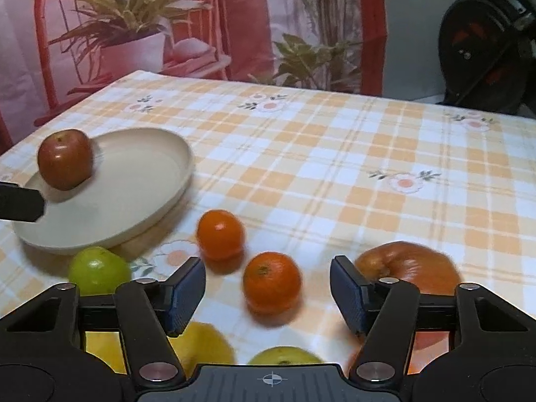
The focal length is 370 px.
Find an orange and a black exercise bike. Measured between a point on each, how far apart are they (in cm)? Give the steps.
Orange: at (272, 276), depth ~ 21.7 cm
Black exercise bike: at (500, 55), depth ~ 103.9 cm
Difference across the image ~ 93.1 cm
Depth difference = 103.9 - 21.7 = 82.2 cm
Straight-line distance = sqrt(difference across the image**2 + depth difference**2) = sqrt(93.1**2 + 82.2**2) = 124.2 cm
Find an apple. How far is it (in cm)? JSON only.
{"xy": [66, 151], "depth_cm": 33.9}
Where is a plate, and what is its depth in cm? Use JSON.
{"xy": [143, 171], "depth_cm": 37.4}
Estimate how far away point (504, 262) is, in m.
0.231
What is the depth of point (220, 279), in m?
0.258
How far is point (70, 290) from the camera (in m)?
0.084
